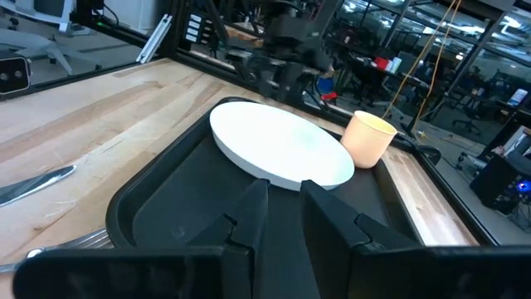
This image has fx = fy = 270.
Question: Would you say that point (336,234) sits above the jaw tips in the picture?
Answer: No.

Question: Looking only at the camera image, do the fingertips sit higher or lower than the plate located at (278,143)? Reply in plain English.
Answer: The fingertips are lower in the camera image.

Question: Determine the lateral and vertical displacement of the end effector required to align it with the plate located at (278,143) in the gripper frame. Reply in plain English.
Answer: Go 1.3 centimeters to the right and 10.4 centimeters down.

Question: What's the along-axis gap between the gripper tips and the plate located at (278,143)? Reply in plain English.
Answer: Looks like 36.5 centimeters.

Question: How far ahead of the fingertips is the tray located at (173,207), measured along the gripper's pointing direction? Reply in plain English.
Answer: Close to 15.1 centimeters.

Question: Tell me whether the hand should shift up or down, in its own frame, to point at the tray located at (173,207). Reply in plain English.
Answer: For pointing at the tray located at (173,207), the required vertical shift in the gripper frame is down.

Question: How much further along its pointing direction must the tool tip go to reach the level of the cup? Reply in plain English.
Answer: Something like 37.9 centimeters.

